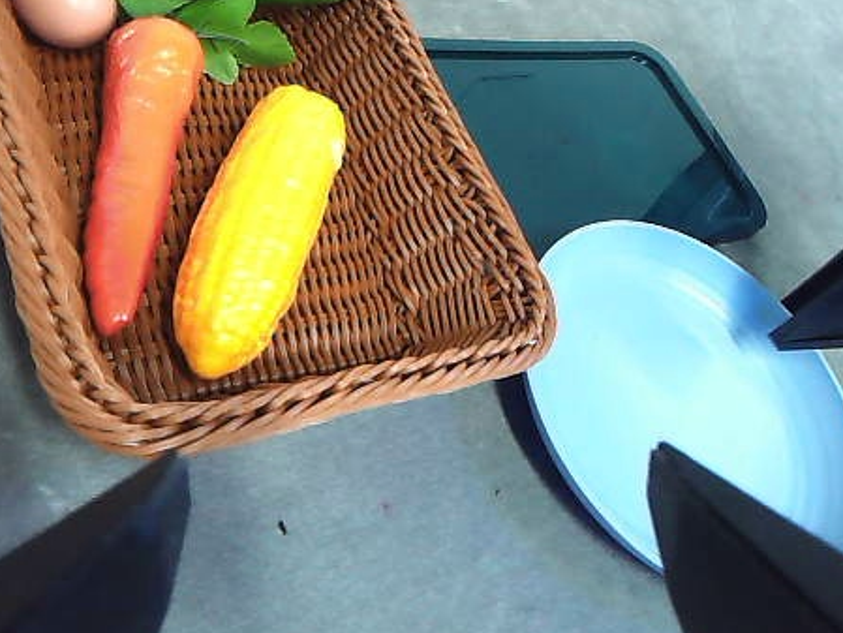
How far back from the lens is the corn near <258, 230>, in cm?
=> 32.0 centimeters.
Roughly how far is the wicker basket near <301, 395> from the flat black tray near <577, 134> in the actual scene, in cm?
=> 31.6 centimeters.
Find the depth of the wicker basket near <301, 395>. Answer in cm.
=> 27.7 centimeters.
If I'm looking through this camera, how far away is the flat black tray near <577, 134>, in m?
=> 0.533 meters.
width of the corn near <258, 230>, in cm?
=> 4.4 centimeters.
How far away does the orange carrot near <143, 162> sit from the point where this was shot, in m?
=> 0.331 meters.
